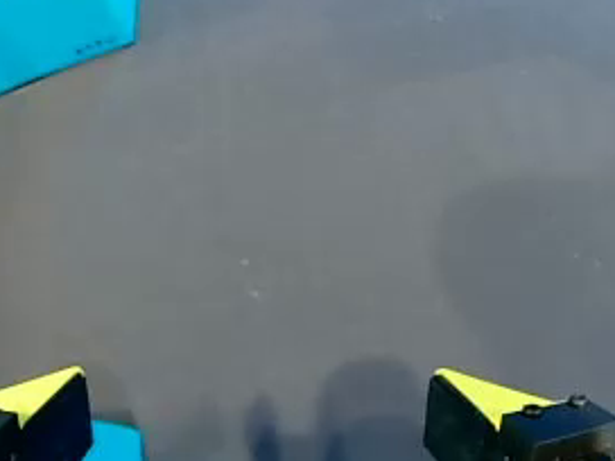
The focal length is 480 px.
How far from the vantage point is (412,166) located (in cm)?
37.7

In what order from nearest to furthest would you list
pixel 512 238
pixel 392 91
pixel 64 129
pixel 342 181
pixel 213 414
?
1. pixel 213 414
2. pixel 512 238
3. pixel 342 181
4. pixel 392 91
5. pixel 64 129

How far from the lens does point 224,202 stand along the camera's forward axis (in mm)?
387

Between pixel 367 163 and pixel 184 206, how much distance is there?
156 mm

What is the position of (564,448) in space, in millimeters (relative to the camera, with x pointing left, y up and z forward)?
(-44, -37, 66)

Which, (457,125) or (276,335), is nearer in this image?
(276,335)

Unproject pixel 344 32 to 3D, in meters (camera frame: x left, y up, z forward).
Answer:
(-0.040, 0.198, 0.452)

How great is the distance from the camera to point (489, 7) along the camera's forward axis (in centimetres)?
44.4

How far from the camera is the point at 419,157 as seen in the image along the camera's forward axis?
38.0 cm

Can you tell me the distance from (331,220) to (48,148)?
0.310 m

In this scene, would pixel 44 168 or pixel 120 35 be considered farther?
pixel 120 35

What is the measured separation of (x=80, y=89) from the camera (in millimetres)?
475

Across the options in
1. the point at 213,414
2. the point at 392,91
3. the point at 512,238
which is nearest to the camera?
the point at 213,414

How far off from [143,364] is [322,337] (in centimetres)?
13.6

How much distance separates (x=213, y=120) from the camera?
425 mm

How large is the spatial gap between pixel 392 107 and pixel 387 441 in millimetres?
271

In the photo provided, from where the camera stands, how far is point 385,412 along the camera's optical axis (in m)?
0.304

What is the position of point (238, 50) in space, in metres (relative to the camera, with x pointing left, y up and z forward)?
(0.069, 0.183, 0.461)

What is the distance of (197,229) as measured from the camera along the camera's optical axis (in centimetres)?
38.0

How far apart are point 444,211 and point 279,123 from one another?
0.533 ft

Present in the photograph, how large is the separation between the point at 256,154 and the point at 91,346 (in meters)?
0.212

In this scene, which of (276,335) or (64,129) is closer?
(276,335)

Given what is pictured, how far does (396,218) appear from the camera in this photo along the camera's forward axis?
361 mm
